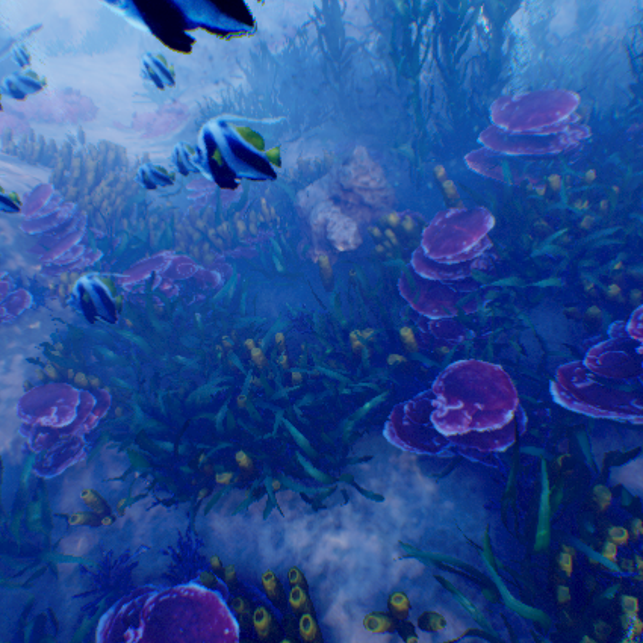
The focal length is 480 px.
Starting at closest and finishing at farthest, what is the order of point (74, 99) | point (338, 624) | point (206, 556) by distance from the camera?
point (338, 624) → point (206, 556) → point (74, 99)

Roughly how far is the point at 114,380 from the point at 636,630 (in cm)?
607

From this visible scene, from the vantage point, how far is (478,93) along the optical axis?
28.9ft

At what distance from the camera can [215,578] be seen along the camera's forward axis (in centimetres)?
440

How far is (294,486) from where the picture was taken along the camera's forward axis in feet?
16.5

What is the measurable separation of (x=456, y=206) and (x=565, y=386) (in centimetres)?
334

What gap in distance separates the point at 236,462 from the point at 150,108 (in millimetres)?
16839

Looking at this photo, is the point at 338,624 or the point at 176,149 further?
the point at 176,149

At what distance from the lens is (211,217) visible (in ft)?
32.5

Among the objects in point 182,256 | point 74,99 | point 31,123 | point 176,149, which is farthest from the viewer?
point 74,99

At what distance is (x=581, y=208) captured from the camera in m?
6.28

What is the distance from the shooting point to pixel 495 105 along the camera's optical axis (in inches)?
297

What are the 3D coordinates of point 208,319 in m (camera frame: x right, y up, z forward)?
(-1.80, 0.01, 7.46)

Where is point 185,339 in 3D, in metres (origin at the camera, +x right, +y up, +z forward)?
(-2.11, -0.29, 7.25)

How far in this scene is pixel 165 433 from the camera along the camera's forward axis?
5783mm

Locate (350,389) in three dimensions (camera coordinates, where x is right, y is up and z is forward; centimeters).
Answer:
(32, -83, 583)

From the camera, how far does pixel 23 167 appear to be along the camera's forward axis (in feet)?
32.5

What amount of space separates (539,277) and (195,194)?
269 inches

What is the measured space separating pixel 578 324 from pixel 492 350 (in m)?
1.01

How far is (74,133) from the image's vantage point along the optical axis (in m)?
14.5

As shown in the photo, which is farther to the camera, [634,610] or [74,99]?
[74,99]

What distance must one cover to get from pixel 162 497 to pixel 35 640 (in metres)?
1.81

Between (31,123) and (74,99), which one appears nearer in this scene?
(31,123)
